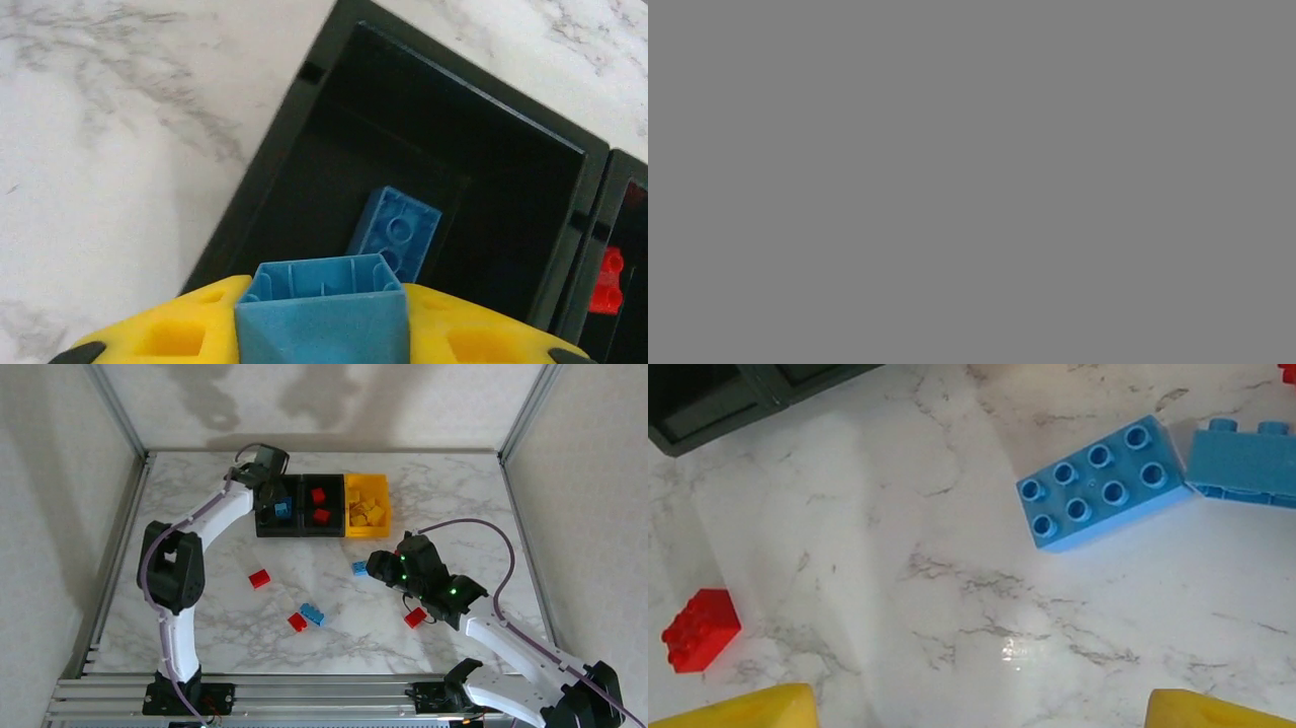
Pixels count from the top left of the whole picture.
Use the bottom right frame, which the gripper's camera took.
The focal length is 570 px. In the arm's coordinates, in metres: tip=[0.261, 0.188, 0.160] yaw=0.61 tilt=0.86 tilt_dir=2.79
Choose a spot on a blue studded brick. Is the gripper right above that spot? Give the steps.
Blue studded brick: pixel (1102, 482)
Spot straight below the gripper: (1201, 671)
Error right in the image ≈ -0.027 m
Error up in the image ≈ 0.071 m
Image right, in the arm's axes = (cos(yaw), sin(yaw)) = (cos(0.61), sin(0.61)) = (0.820, 0.573)
Image up, in the arm's axes = (-sin(yaw), cos(yaw)) = (-0.573, 0.820)
Move = error right × image right + error up × image up = -0.027 × (0.820, 0.573) + 0.071 × (-0.573, 0.820) = (-0.063, 0.043) m
New position = tip + move = (0.261, 0.188) + (-0.063, 0.043) = (0.198, 0.231) m
Length of the move = √((-0.063)² + 0.043²) = 0.076 m
Lined up (within 0.02 m)? 0.076 ≥ 0.02, so no
